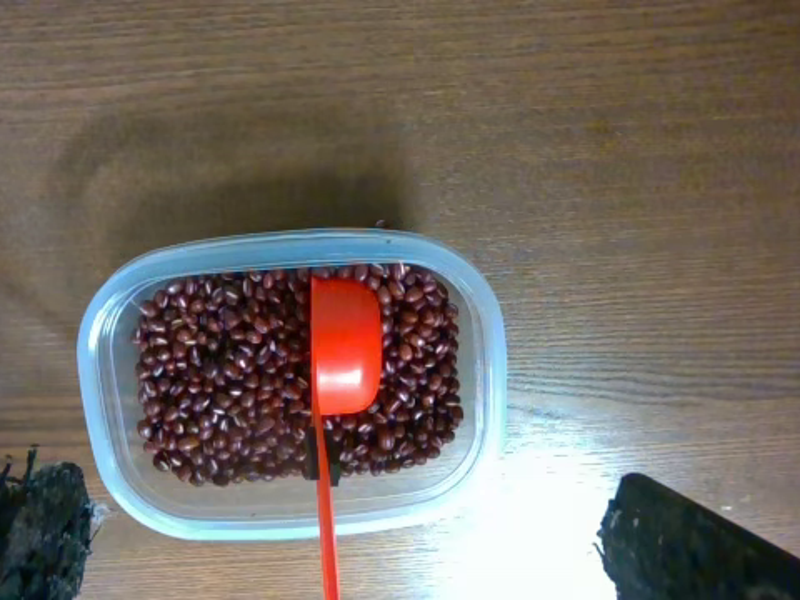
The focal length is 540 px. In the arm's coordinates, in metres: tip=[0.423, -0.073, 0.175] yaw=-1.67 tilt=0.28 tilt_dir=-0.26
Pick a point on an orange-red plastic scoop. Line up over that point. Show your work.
Orange-red plastic scoop: pixel (347, 319)
Where the gripper would land: (343, 344)
Offset right in the image ≈ 0.001 m
Offset up in the image ≈ 0.009 m
Image right, in the arm's axes = (cos(yaw), sin(yaw)) = (cos(-1.67), sin(-1.67)) = (-0.099, -0.995)
Image up, in the arm's axes = (-sin(yaw), cos(yaw)) = (0.995, -0.099)
Move = offset right * image right + offset up * image up = 0.001 * (-0.099, -0.995) + 0.009 * (0.995, -0.099) = (0.009, -0.002) m
Target = tip + move = (0.423, -0.073) + (0.009, -0.002) = (0.432, -0.075) m
Distance to move = sqrt(0.009^2 + (-0.002)^2) = 0.009 m
Lined up before the move (within 0.02 m)? 0.009 < 0.02, so yes
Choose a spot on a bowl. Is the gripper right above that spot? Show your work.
Bowl: pixel (262, 509)
Where the gripper would land: (343, 344)
Offset right in the image ≈ -0.034 m
Offset up in the image ≈ -0.074 m
Image right, in the arm's axes = (cos(yaw), sin(yaw)) = (cos(-1.67), sin(-1.67)) = (-0.099, -0.995)
Image up, in the arm's axes = (-sin(yaw), cos(yaw)) = (0.995, -0.099)
Move = offset right * image right + offset up * image up = -0.034 * (-0.099, -0.995) + (-0.074) * (0.995, -0.099) = (-0.070, 0.041) m
Target = tip + move = (0.423, -0.073) + (-0.070, 0.041) = (0.353, -0.032) m
Distance to move = sqrt((-0.070)^2 + 0.041^2) = 0.081 m
Lined up (within 0.02 m)? 0.081 >= 0.02, so no
